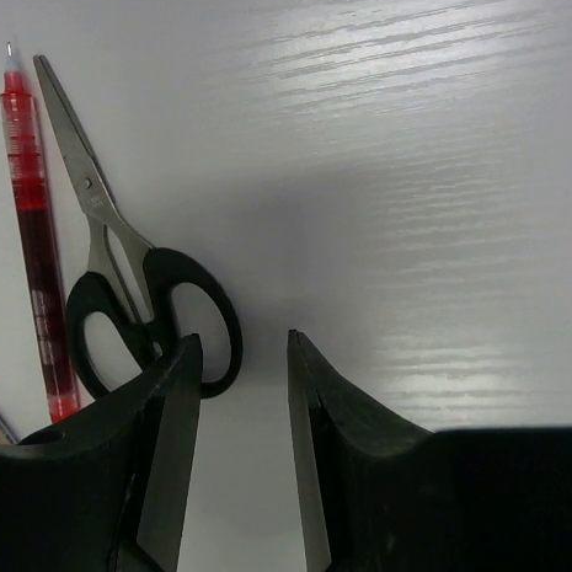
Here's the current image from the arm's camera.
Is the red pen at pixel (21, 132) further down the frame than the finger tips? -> No
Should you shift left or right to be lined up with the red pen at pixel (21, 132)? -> Left
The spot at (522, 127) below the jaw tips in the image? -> No
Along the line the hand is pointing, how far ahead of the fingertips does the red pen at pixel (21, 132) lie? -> About 0.048 meters
